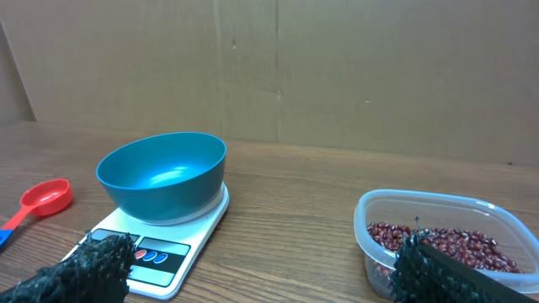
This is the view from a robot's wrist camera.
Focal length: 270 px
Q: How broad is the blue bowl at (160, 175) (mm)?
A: Roughly 136 mm.
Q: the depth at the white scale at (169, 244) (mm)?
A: Roughly 330 mm.
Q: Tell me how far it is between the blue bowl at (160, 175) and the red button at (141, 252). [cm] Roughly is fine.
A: Roughly 14 cm.
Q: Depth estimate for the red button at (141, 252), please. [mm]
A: Roughly 322 mm.
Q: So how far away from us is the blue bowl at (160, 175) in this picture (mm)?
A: Roughly 434 mm.
